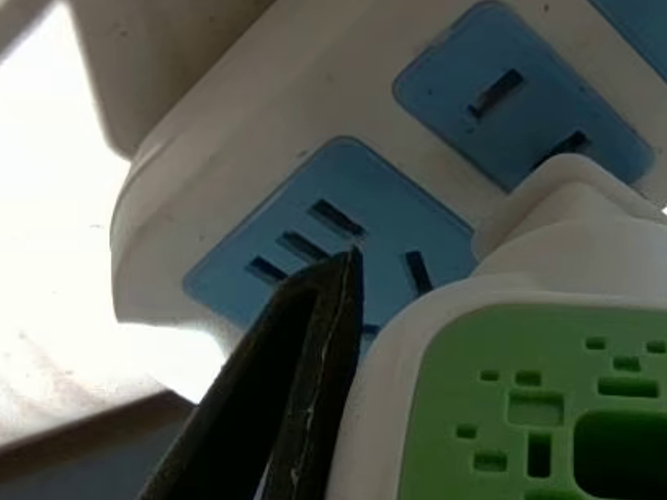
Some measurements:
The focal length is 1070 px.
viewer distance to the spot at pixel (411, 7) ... 14.2 cm
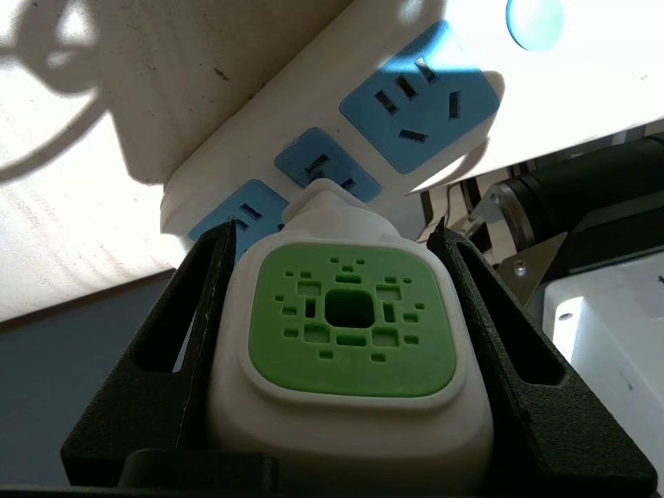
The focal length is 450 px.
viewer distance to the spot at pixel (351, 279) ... 8.6 cm
